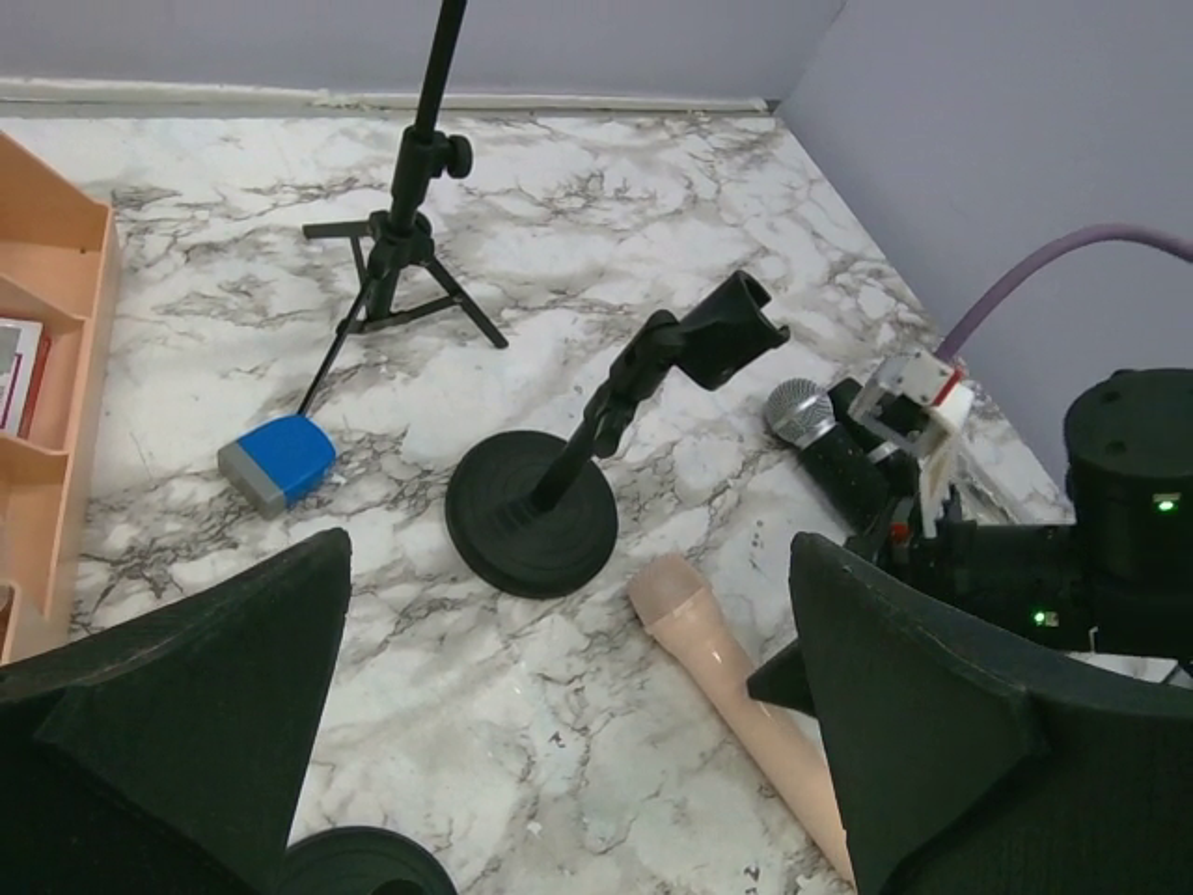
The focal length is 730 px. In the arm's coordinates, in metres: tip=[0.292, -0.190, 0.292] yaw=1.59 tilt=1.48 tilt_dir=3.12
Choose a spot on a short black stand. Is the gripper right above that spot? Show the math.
Short black stand: at (399, 232)
Going straight down, the gripper lands at: (375, 784)
Offset right in the image ~ -0.048 m, ignoring height (the point only appears right of the landing spot because of the viewpoint)
Offset up in the image ~ 0.269 m
Image right, in the arm's axes = (cos(yaw), sin(yaw)) = (cos(1.59), sin(1.59)) = (-0.019, 1.000)
Image up, in the arm's axes = (-sin(yaw), cos(yaw)) = (-1.000, -0.019)
Move = offset right * image right + offset up * image up = -0.048 * (-0.019, 1.000) + 0.269 * (-1.000, -0.019) = (-0.268, -0.053) m
Goal = tip + move = (0.292, -0.190) + (-0.268, -0.053) = (0.024, -0.243) m
Distance to move = sqrt((-0.268)**2 + (-0.053)**2) = 0.273 m
Lined up (within 0.02 m)? 0.273 >= 0.02, so no
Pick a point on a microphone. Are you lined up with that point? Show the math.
Microphone: at (802, 420)
Going straight down, the gripper lands at: (375, 784)
Offset right in the image ~ 0.268 m
Offset up in the image ~ 0.270 m
Image right, in the arm's axes = (cos(yaw), sin(yaw)) = (cos(1.59), sin(1.59)) = (-0.019, 1.000)
Image up, in the arm's axes = (-sin(yaw), cos(yaw)) = (-1.000, -0.019)
Move = offset right * image right + offset up * image up = 0.268 * (-0.019, 1.000) + 0.270 * (-1.000, -0.019) = (-0.275, 0.263) m
Goal = tip + move = (0.292, -0.190) + (-0.275, 0.263) = (0.017, 0.073) m
Distance to move = sqrt((-0.275)**2 + 0.263**2) = 0.381 m
Lined up (within 0.02 m)? 0.381 >= 0.02, so no
